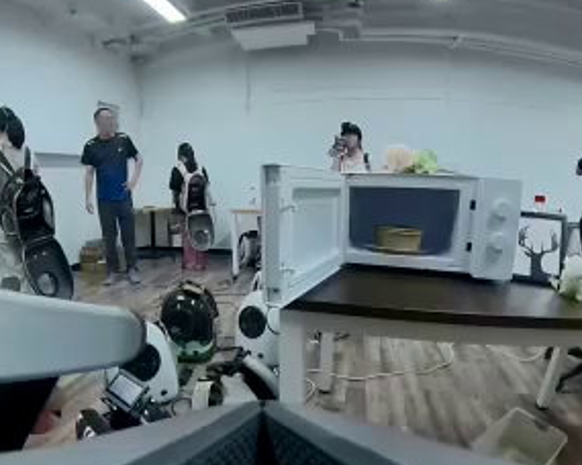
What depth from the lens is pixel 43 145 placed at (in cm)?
290.3

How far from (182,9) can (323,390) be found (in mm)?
3941

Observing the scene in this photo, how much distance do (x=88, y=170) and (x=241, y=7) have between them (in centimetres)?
246.6

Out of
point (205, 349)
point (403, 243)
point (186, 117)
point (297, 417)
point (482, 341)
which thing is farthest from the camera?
point (186, 117)

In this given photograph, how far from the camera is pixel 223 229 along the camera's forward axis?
4331 millimetres

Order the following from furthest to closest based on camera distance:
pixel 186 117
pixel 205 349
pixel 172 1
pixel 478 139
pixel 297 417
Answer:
pixel 186 117, pixel 478 139, pixel 172 1, pixel 205 349, pixel 297 417

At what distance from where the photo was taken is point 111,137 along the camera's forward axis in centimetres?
283.0

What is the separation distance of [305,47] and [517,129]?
2871 mm

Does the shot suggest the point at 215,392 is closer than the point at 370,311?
No

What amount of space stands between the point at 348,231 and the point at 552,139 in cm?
409.7

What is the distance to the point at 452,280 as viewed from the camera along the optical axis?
725 millimetres

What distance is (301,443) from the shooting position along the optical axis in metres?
0.083

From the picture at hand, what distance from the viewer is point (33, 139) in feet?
9.033

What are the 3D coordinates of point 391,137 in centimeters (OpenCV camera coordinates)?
(124.3, -118.5, 371.9)

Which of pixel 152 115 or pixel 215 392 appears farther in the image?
pixel 152 115

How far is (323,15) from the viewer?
10.683 ft

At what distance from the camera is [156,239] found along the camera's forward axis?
4.495 metres

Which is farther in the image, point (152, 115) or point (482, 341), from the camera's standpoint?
point (152, 115)

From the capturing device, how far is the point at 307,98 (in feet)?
12.782

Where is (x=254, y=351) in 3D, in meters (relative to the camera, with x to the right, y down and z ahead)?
(-0.193, 0.638, 1.566)

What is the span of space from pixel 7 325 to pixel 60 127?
4.221m

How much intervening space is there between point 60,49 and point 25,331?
4.435 m

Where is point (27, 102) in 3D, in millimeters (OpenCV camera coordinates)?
(-2830, -1473, 2603)
